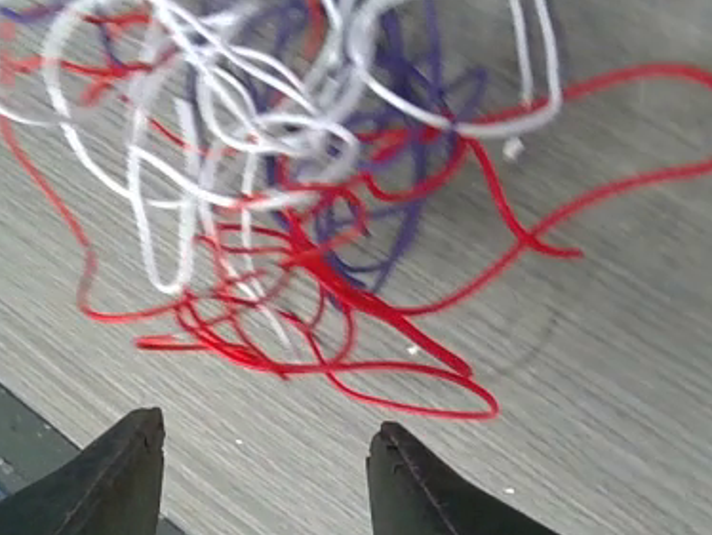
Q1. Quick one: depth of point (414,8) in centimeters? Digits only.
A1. 18.6

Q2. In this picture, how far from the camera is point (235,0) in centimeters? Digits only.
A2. 20.4

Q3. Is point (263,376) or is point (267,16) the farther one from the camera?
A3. point (263,376)

